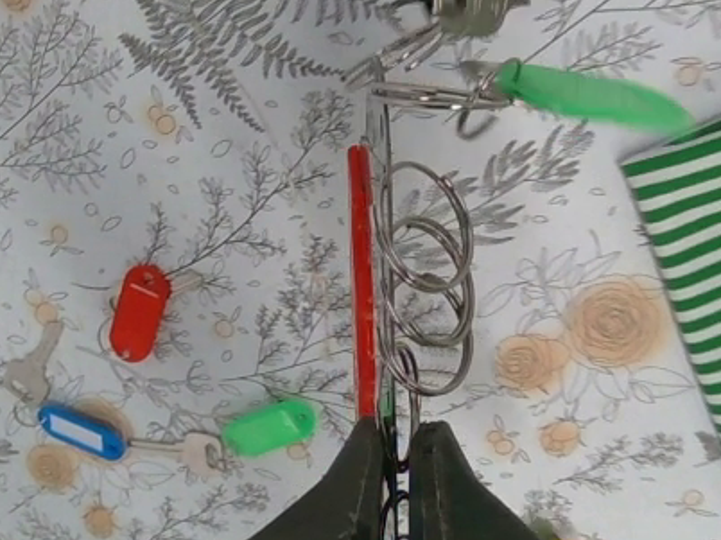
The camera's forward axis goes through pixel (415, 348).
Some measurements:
Taking the camera as the origin, where is the blue-tagged key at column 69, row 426? Express it as x, y, z in centimeters along x right, y down, z forward. -17.5, 4.1, 35.3
How many centimeters is the red clip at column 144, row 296 from the camera along each axis? The axes are x right, y down, z forward; give signed x, y, z. -12.4, -2.3, 32.1
Roughly where is the green tag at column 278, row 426 relative to the camera, in centimeters? Use x right, y down, z forward for the axes and give x, y, z. -6.4, 3.8, 33.2
